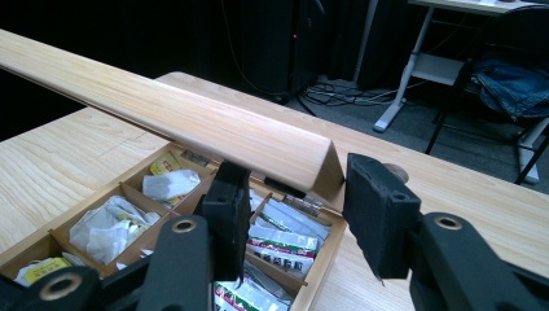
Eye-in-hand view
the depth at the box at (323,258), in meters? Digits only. 0.232
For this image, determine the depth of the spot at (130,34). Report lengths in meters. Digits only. 1.142
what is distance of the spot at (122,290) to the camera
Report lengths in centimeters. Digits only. 6.0
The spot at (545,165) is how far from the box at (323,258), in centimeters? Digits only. 206.0
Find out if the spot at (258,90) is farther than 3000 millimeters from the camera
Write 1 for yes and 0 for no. 0
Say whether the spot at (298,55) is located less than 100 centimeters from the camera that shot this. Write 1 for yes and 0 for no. 0
